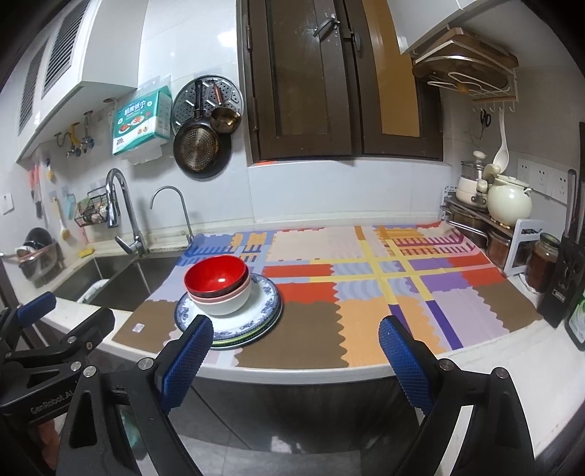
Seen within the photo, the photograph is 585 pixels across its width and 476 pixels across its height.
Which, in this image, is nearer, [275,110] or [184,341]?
[184,341]

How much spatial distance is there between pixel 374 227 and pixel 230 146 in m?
0.585

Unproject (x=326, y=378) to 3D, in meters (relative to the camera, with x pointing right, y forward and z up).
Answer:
(0.046, 0.305, -0.192)

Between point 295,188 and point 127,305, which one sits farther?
point 295,188

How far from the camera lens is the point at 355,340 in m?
0.349

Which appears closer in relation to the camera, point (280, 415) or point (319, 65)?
point (280, 415)

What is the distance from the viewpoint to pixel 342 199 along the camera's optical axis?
0.766m

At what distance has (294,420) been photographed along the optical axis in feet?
1.324

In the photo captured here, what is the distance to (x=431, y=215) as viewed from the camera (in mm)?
762

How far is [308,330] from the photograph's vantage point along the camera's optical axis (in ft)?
1.256

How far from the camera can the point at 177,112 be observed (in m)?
0.622

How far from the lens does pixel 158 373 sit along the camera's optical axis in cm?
6.2

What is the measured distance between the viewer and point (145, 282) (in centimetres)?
59.6

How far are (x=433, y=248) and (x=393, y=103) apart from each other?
55.1cm

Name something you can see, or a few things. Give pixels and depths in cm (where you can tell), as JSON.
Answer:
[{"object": "cream kettle", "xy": [508, 201]}, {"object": "patterned mat", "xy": [366, 278], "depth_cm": 51.1}, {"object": "knife block", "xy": [565, 278]}, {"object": "blue-and-white plate", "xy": [265, 298], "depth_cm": 43.9}, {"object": "red bowl", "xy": [215, 277], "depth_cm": 43.8}, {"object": "white bowl", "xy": [227, 306], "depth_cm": 37.5}]

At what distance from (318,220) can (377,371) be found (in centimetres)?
58.3

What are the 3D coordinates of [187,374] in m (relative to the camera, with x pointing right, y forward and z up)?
(-0.046, 0.077, -0.051)

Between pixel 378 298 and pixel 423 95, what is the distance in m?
0.800
